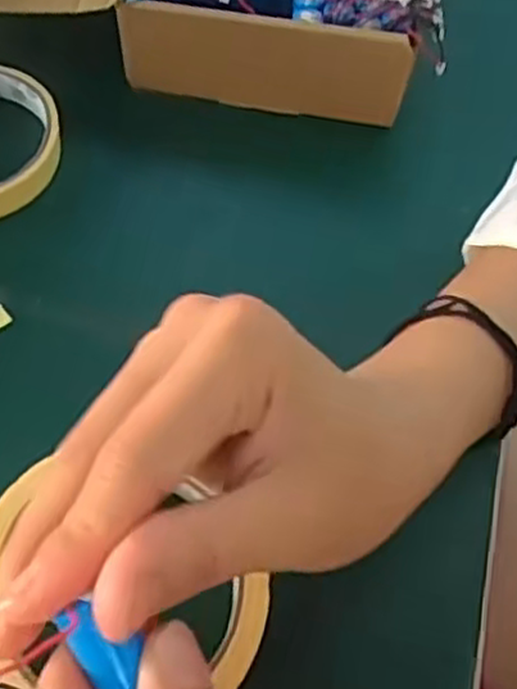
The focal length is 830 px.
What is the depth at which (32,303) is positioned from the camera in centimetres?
34.1

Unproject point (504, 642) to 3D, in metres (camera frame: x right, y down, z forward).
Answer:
(0.125, 0.151, 0.473)

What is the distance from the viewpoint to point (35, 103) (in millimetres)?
381

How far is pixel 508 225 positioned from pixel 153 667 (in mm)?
213

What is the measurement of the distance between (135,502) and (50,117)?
239 mm

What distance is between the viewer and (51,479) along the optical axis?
7.66 inches

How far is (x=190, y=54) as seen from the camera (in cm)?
37.4

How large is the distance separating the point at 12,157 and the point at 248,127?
0.390 ft

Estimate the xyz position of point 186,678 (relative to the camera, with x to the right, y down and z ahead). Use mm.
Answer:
(-16, 68, 183)

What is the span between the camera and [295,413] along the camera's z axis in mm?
200

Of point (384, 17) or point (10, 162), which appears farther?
point (10, 162)

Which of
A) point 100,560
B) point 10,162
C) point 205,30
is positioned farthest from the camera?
point 10,162

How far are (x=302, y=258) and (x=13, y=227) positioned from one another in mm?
144

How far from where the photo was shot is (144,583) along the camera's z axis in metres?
0.176

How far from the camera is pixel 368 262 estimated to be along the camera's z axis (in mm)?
428

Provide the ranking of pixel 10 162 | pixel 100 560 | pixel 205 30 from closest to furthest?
pixel 100 560 → pixel 205 30 → pixel 10 162

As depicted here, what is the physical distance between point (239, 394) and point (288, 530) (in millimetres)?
35

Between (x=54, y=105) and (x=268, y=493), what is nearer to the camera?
(x=268, y=493)

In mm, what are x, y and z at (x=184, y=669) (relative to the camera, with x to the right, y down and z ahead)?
(-16, 66, 184)

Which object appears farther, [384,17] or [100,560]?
[384,17]

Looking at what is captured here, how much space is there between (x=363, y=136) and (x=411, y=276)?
7.5cm

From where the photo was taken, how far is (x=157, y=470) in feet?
0.596

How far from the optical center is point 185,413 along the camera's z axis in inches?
7.24
